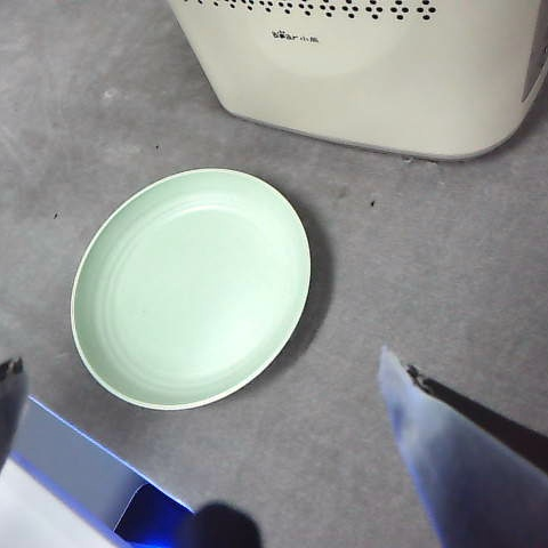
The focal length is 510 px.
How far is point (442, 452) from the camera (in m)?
0.106
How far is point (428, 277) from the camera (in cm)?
35.1
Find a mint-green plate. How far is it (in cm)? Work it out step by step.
Pixel: (191, 288)
Opposite edges: (98, 381), (282, 197)
Apparent size = √((282 − 98)² + (381 − 197)²) = 260 px
Real size ≈ 19.6 cm
Distance = focal length × real size ÷ apparent size = 510 × 19.6 ÷ 260 = 38.4 cm
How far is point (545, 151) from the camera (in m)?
0.357
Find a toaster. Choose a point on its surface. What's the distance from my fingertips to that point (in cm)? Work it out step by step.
Where the fingertips would meet: pixel (208, 371), depth ≈ 13.4 cm
Toaster: pixel (429, 79), depth ≈ 30.3 cm
Ahead = object depth − fingertip depth = 30.3 − 13.4 = 16.9 cm
Right of the fingertips ≈ 12.9 cm
Down from the fingertips ≈ -13.9 cm
Distance = √(ahead² + right² + down²) = √(16.9² + 12.9² + (-13.9)²) = 25.4 cm
